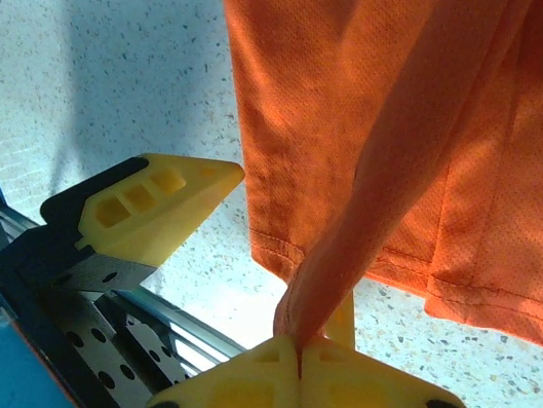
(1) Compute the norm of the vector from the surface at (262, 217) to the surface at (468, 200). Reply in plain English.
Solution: Around 9.9 centimeters.
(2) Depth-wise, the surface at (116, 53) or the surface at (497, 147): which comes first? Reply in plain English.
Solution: The surface at (497, 147) is closest.
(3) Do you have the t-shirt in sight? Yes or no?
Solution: yes
